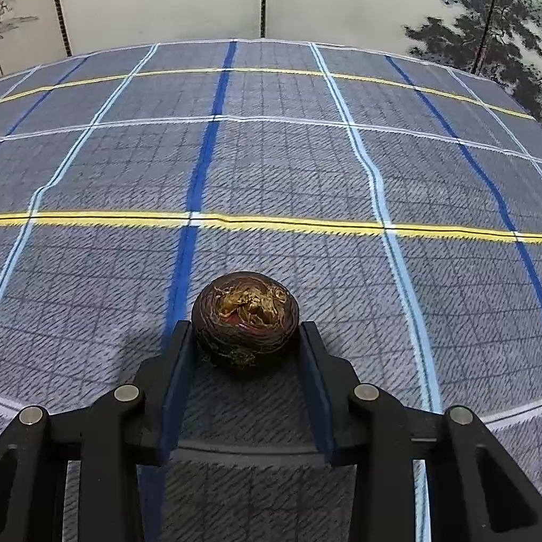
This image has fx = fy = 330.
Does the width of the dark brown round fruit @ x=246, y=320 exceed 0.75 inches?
yep

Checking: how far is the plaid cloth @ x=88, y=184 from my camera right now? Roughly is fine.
7 inches

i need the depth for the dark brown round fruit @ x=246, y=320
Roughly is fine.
4 inches

